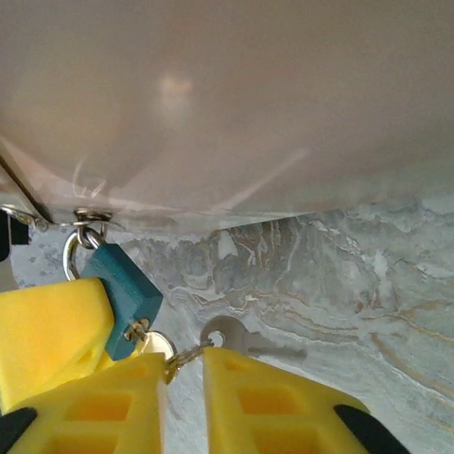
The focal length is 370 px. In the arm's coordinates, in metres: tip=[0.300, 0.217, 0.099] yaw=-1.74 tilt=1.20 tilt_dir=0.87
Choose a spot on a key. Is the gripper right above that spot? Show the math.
Key: at (152, 345)
Going straight down, the gripper lands at: (402, 331)
Gap right in the picture ≈ -0.012 m
Gap up in the picture ≈ 0.003 m
Picture right, in the arm's axes = (cos(yaw), sin(yaw)) = (cos(-1.74), sin(-1.74)) = (-0.168, -0.986)
Picture up, in the arm's axes = (-sin(yaw), cos(yaw)) = (0.986, -0.168)
Move = gap right × picture right + gap up × picture up = -0.012 × (-0.168, -0.986) + 0.003 × (0.986, -0.168) = (0.005, 0.011) m
Target = tip + move = (0.300, 0.217) + (0.005, 0.011) = (0.305, 0.228) m
Length of the move = √(0.005² + 0.011²) = 0.012 m
Lined up (within 0.02 m)? 0.012 < 0.02, so yes
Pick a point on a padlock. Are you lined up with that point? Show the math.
Padlock: at (124, 298)
Going straight down, the gripper lands at: (402, 331)
Gap right in the picture ≈ -0.014 m
Gap up in the picture ≈ 0.016 m
Picture right, in the arm's axes = (cos(yaw), sin(yaw)) = (cos(-1.74), sin(-1.74)) = (-0.168, -0.986)
Picture up, in the arm's axes = (-sin(yaw), cos(yaw)) = (0.986, -0.168)
Move = gap right × picture right + gap up × picture up = -0.014 × (-0.168, -0.986) + 0.016 × (0.986, -0.168) = (0.018, 0.011) m
Target = tip + move = (0.300, 0.217) + (0.018, 0.011) = (0.318, 0.228) m
Length of the move = √(0.018² + 0.011²) = 0.021 m
Lined up (within 0.02 m)? 0.021 ≥ 0.02, so no
